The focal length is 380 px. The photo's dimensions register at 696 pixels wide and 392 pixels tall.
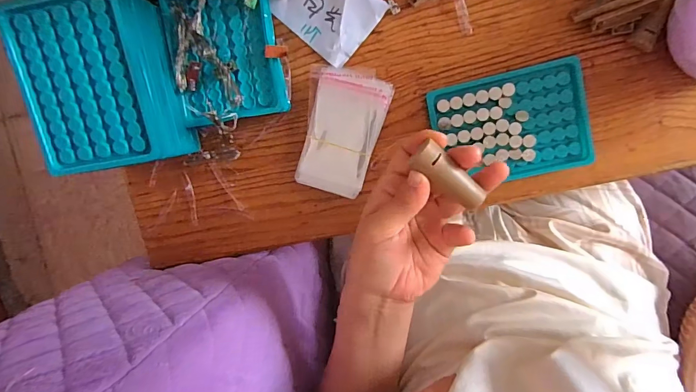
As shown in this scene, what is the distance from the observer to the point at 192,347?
23.7 cm

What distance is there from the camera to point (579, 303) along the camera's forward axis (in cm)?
32.6

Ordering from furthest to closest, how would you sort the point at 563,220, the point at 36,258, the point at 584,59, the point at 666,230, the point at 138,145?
the point at 36,258
the point at 666,230
the point at 563,220
the point at 584,59
the point at 138,145

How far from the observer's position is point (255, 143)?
14.39 inches

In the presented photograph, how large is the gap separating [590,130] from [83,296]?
0.472 metres

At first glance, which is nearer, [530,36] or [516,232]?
[530,36]

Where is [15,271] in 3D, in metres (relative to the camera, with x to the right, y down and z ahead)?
(-0.847, 0.193, 0.955)

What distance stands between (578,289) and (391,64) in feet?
0.892

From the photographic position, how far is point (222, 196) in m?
0.382

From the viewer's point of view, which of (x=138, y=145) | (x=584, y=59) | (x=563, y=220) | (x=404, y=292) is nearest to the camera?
(x=404, y=292)

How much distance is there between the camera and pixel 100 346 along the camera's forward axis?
234mm

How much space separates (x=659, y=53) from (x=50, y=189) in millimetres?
1215

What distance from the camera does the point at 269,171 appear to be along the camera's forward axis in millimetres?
375

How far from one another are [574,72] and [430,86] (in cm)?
12.2

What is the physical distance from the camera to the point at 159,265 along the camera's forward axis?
406mm

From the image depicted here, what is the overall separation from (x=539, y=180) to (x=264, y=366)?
11.58 inches

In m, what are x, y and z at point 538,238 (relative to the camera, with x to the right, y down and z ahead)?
(0.193, 0.043, 0.381)

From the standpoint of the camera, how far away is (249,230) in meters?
0.384

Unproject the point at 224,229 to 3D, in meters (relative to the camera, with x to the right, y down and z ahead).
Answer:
(-0.128, 0.034, 0.388)

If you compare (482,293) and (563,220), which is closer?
(482,293)

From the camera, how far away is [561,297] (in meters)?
0.329

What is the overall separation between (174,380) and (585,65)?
39.5 cm
